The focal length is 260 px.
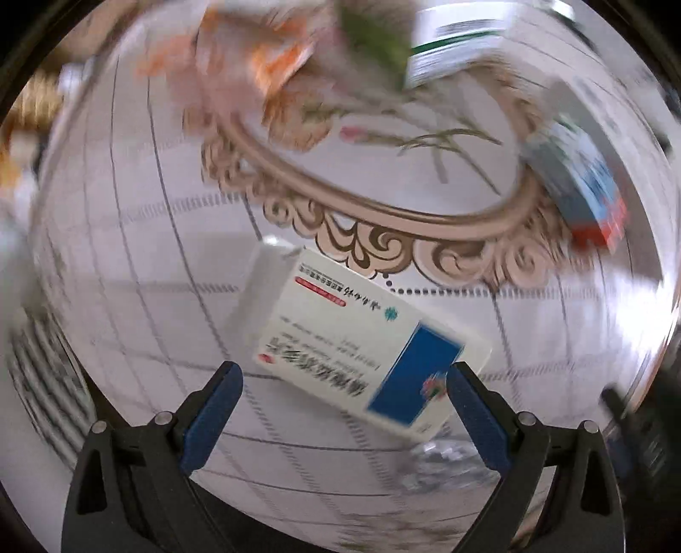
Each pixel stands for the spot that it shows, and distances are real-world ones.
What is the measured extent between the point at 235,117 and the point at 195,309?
0.402 feet

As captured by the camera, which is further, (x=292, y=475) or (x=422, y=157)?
(x=292, y=475)

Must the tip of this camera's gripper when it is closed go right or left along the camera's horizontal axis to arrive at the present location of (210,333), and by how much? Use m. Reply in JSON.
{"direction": "left", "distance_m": 0.079}

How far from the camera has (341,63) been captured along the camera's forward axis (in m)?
0.119

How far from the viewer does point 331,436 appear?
143 millimetres

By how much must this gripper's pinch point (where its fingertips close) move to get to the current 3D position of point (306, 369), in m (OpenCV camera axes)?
(-0.019, 0.008, 0.005)

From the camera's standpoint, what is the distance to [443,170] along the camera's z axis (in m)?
0.123

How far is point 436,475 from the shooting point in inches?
5.59

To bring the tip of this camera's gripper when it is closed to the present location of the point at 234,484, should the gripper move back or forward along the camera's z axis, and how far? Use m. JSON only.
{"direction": "forward", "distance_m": 0.029}

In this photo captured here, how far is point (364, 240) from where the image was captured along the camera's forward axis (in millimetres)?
130

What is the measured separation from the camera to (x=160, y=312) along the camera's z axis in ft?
0.479

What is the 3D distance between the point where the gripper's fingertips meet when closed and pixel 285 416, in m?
0.056

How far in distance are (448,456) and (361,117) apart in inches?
8.51

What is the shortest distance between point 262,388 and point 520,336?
0.511 ft

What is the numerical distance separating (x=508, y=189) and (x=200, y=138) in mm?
191

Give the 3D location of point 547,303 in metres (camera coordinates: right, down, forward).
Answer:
(0.124, 0.009, 0.123)

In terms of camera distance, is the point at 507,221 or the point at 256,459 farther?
the point at 256,459

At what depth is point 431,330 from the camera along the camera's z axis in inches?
4.98

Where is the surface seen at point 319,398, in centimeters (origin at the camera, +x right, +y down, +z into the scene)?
(-1.3, 6.1, 13.8)

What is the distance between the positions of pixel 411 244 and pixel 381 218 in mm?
20

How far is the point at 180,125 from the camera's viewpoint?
131 mm

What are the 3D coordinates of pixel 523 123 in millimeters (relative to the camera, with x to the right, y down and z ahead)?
(116, -106, 113)

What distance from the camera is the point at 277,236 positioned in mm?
134

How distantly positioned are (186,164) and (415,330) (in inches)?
6.71
